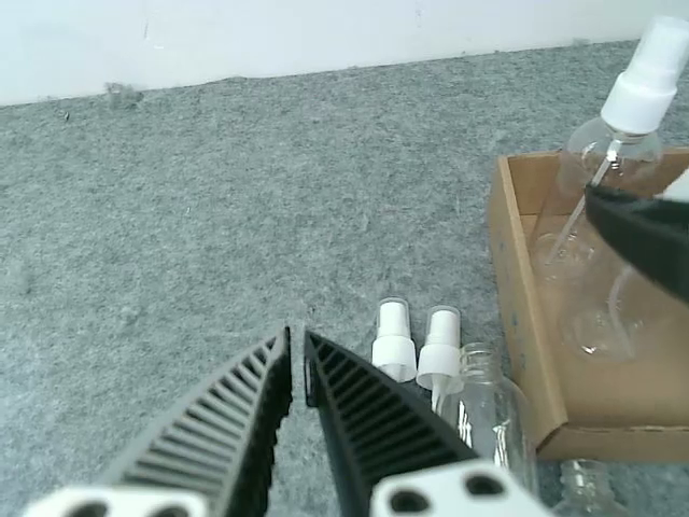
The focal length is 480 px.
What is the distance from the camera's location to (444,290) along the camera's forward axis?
303 millimetres

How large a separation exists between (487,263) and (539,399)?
0.369 ft

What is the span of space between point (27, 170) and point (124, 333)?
21.3 cm

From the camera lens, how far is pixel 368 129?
1.334ft

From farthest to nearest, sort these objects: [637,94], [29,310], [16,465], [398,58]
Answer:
[398,58] > [29,310] > [16,465] > [637,94]

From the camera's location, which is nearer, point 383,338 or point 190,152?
point 383,338

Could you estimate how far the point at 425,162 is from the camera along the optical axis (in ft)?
1.233

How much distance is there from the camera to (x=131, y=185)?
1.284 ft

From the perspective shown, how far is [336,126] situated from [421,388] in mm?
241

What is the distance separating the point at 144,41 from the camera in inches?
17.42

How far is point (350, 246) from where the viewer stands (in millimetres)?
331

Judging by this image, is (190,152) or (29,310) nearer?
(29,310)

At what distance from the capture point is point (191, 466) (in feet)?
0.265

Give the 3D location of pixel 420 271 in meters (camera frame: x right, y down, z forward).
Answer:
(0.050, 0.007, 0.313)

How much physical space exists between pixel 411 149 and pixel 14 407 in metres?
0.319

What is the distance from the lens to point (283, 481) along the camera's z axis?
0.242 metres

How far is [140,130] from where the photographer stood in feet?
1.428

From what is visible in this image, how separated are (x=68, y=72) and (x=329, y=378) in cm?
48.2

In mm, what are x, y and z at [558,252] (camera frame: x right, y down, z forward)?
(129, -5, 292)

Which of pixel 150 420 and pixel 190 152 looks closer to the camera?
pixel 150 420

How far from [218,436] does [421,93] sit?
0.398 metres

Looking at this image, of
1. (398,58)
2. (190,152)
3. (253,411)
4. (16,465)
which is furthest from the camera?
(398,58)

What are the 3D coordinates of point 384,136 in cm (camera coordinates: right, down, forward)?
(3.4, -10.3, 39.9)
